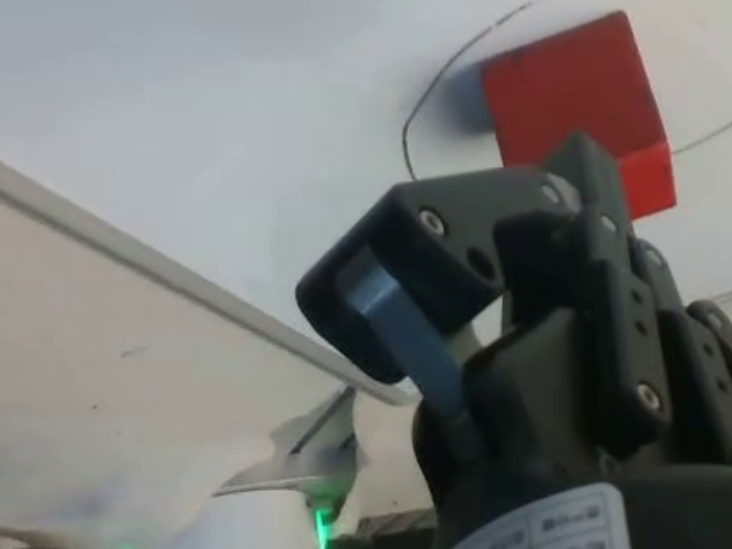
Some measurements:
Prompt: Camera distance of pixel (x=59, y=454)? Answer in cm. Leave out the unit.
Response: 66.9

Prompt: What is the distance between pixel (x=313, y=410) and pixel (x=396, y=460), measured point to point? Answer in cm. Leave out the unit.
Response: 15.9

Prompt: What depth does the camera see pixel (x=275, y=123) at? Answer in cm. Leave out the unit.
Response: 36.2

Prompt: Find the distance between pixel (x=313, y=410) and the camera. Answer in cm. Leave out the unit.
Response: 69.1

Prompt: Please report the distance between the lens and pixel (x=396, y=460). Answer in cm. Leave out the unit.
Response: 82.7

Prompt: How far from the camera would you say pixel (x=308, y=522) is? Answer in cm. Leave out the unit.
Response: 82.1

Prompt: Tell me the distance from the viewpoint to pixel (x=163, y=104). Answer in cm. Leave out the unit.
Response: 34.2

Prompt: Distance of pixel (x=128, y=161) from the lens? Answer in cm. Leave out the unit.
Response: 36.9

